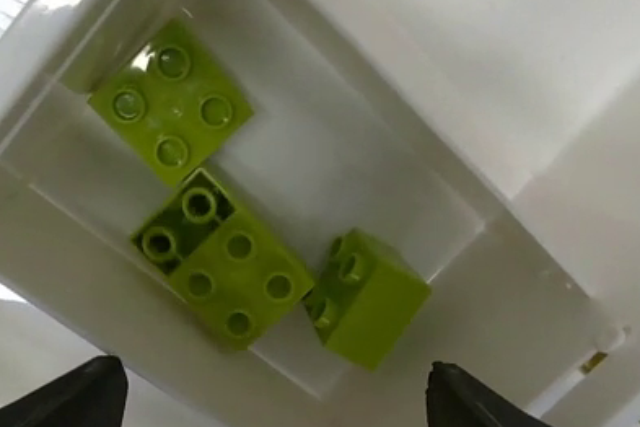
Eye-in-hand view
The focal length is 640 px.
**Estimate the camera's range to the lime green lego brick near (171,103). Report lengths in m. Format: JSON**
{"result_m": 0.17}

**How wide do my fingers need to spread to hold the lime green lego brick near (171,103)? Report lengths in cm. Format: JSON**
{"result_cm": 3}

